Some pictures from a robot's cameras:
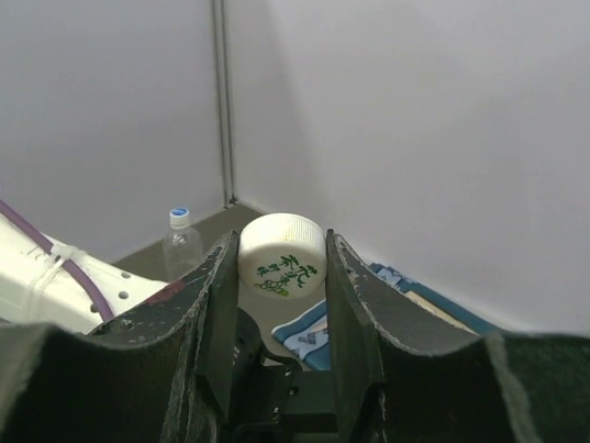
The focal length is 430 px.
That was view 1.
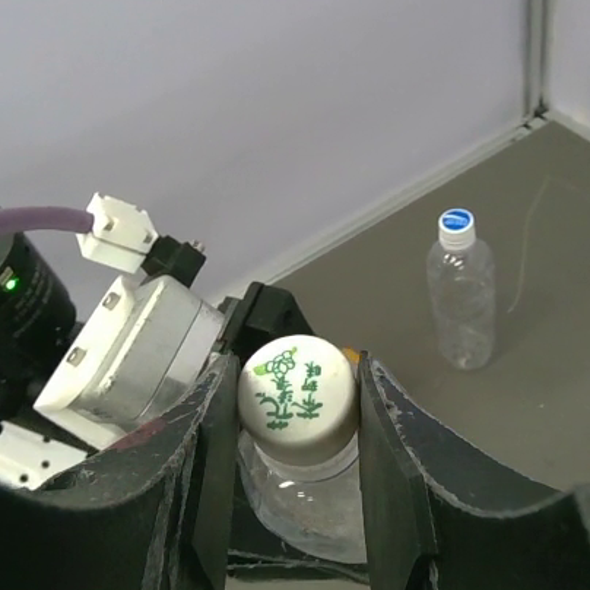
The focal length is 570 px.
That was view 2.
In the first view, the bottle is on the left.
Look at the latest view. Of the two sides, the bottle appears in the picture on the right.
